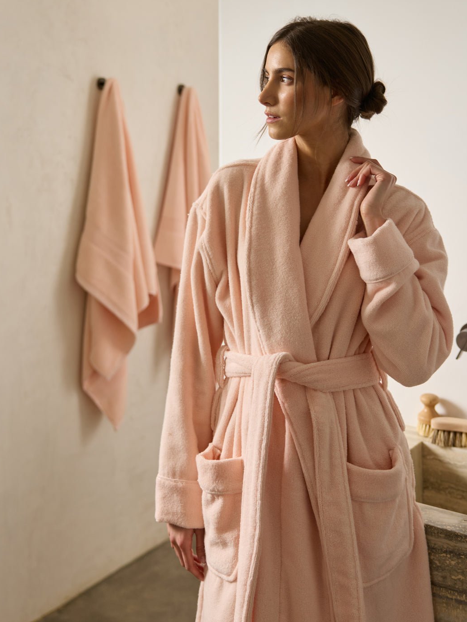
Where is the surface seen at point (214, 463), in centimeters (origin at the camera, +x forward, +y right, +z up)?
(99, -3, -25)

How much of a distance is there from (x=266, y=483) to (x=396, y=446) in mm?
230

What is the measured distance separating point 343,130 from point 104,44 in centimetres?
123

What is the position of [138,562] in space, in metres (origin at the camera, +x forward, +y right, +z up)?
(2.25, -0.35, -0.93)

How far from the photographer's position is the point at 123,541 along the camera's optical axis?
2.22 metres

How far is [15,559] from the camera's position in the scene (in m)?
1.81

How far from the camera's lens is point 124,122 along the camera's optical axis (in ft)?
6.57

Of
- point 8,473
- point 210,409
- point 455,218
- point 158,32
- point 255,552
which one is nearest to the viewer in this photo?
point 255,552

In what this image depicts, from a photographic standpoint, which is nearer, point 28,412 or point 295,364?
point 295,364

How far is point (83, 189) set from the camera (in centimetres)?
197

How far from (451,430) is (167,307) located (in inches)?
47.1

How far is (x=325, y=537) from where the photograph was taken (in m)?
0.94

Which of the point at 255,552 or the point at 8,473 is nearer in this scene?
the point at 255,552

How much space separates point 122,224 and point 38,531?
0.99 meters

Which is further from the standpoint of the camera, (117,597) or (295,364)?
(117,597)

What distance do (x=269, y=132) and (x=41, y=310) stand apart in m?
1.10

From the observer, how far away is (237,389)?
3.40 feet

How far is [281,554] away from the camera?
963 millimetres

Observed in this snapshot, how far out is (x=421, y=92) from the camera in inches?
59.8

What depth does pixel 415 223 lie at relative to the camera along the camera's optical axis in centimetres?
103

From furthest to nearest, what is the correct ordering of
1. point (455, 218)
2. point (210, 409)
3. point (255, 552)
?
point (455, 218)
point (210, 409)
point (255, 552)

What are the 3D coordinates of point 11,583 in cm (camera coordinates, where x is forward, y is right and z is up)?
(180, -66, -80)

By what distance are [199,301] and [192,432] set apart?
229 mm
